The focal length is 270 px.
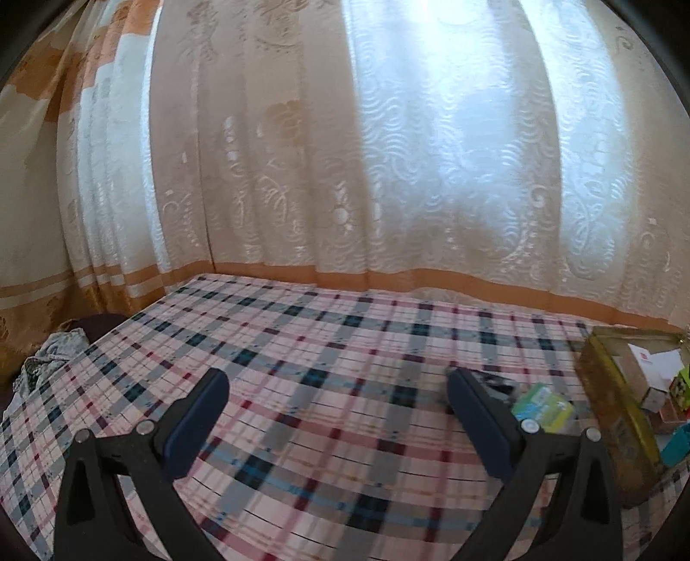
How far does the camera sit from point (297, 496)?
0.13 m

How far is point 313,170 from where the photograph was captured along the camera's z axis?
1.061 ft

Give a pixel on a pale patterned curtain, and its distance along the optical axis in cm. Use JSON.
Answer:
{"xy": [345, 151], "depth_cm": 29.5}

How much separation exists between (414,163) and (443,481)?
0.33 metres

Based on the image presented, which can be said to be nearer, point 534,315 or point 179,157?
point 534,315

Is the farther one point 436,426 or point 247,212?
point 247,212

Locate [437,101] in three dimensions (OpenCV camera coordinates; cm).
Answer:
(13.3, -25.9, 26.3)

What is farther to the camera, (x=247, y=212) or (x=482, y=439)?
(x=247, y=212)

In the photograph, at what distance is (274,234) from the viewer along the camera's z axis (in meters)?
0.41

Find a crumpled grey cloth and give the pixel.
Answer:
(47,358)

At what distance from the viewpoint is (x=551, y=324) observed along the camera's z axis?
0.906 ft

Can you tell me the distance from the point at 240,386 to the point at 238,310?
156 millimetres

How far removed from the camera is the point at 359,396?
21.2 centimetres

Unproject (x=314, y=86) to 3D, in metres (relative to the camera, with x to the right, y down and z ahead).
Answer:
(-0.030, -0.270, 0.261)

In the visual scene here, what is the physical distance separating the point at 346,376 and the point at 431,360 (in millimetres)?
88

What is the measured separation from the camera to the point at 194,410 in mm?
73

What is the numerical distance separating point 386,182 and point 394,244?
8.5 centimetres

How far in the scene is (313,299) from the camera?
37.7cm

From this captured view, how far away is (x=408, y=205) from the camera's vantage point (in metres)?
0.32

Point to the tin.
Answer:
(612, 414)
